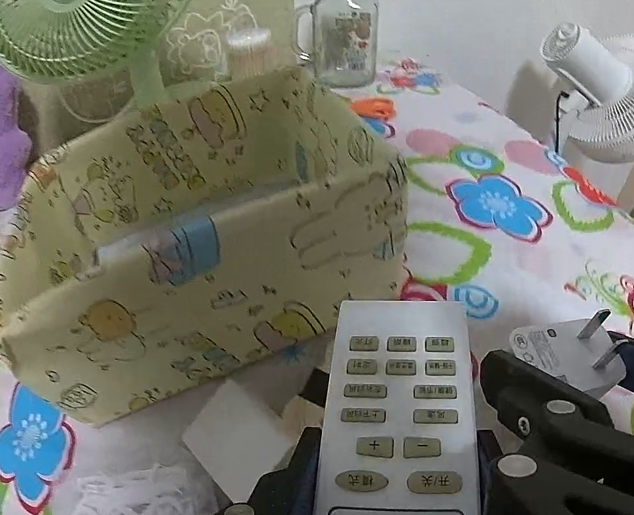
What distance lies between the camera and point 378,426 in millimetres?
103

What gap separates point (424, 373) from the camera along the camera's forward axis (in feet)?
0.37

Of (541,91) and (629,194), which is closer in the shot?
(541,91)

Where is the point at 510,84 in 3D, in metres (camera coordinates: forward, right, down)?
(0.726, 0.379, -0.385)

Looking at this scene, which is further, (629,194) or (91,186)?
(629,194)

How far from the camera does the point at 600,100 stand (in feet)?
1.86

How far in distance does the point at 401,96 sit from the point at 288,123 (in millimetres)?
226

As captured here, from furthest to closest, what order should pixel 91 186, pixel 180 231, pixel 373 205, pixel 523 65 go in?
pixel 523 65 → pixel 91 186 → pixel 373 205 → pixel 180 231

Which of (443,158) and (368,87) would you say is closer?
(443,158)

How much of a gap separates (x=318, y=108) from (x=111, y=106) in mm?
422

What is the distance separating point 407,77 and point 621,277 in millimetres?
382

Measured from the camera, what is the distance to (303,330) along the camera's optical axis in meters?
0.21

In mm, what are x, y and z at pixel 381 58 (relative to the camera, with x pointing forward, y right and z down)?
(562, 84, -310)

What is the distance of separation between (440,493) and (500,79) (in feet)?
2.73

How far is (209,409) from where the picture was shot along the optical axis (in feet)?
0.56

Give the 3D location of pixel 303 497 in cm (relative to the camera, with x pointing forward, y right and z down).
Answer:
(8.1, -0.5, 5.4)

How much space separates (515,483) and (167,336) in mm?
153

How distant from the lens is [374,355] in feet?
0.40

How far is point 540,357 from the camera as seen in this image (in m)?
0.11

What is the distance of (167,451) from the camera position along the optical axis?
0.18m

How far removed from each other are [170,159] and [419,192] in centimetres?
19.1

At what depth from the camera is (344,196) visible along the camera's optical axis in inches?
6.28

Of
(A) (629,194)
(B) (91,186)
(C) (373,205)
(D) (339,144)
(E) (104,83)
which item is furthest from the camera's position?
(A) (629,194)
